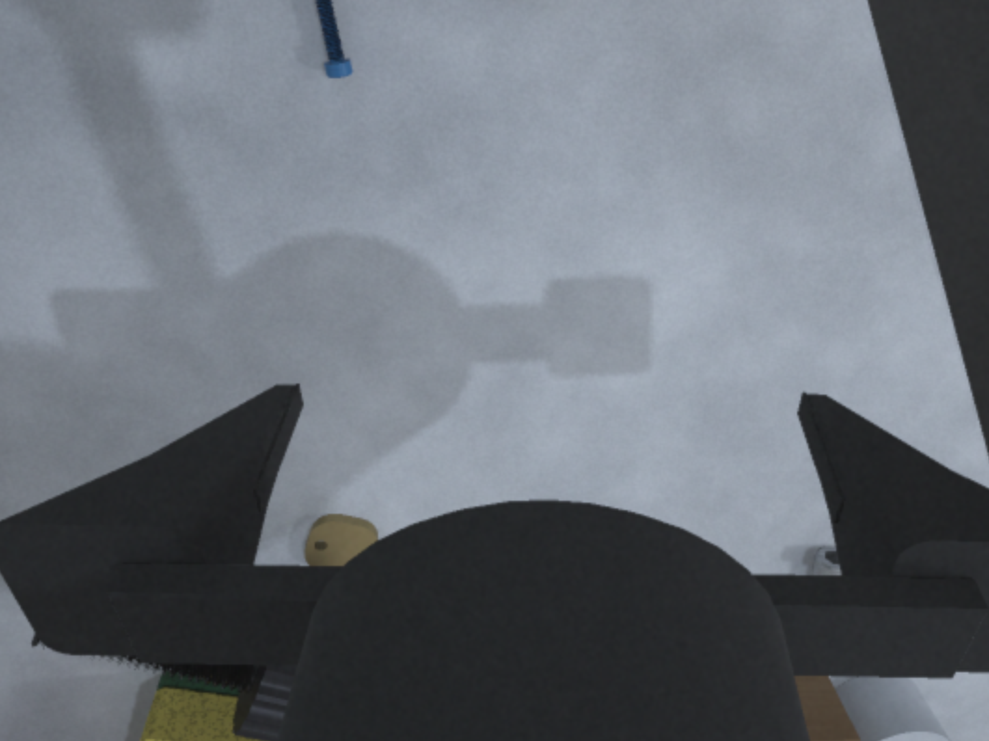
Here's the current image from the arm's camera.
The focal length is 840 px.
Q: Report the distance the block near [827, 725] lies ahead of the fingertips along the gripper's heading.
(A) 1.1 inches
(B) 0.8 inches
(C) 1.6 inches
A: C
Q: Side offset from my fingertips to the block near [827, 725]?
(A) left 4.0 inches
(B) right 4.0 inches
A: B
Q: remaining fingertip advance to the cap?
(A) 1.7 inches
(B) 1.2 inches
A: A
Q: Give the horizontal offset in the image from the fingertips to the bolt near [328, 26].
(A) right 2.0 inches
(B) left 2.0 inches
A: B
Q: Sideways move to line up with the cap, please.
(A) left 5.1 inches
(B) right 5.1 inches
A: B
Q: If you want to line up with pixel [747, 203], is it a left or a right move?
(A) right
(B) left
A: A
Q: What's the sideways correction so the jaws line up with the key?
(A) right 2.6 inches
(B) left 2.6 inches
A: B
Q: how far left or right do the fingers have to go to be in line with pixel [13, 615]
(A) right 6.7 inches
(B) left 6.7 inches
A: B
